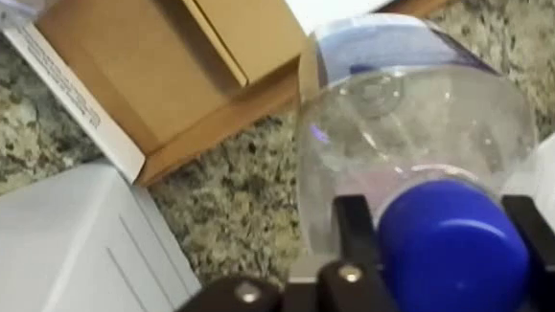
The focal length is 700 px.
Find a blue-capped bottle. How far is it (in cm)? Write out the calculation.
Position in the image: (416, 120)
Endpoints: (298, 174), (533, 181)
Span in pixels = sqrt((533 - 298)^2 + (181 - 174)^2) = 235 px
Actual span: about 6.3 cm
Distance = focal length * actual span / span in pixels = 700 * 6.3 / 235 = 18.8 cm
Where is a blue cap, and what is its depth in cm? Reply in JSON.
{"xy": [454, 252], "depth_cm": 14.0}
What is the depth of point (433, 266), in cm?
14.1
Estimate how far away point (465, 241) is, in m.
0.139
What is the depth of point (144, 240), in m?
0.465
